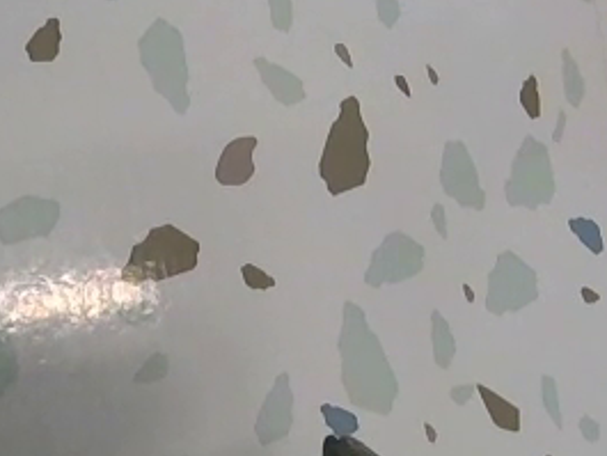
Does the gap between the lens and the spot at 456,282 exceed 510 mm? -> no
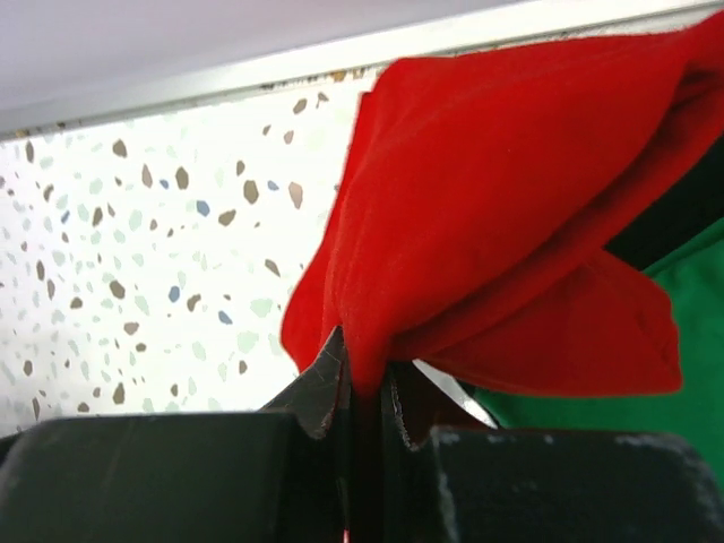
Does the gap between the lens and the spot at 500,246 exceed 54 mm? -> yes
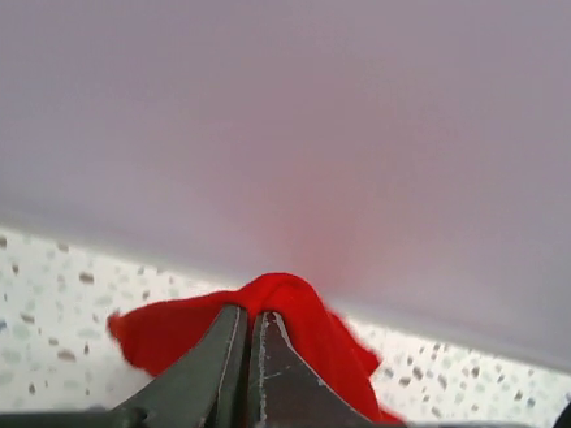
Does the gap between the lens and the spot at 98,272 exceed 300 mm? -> yes
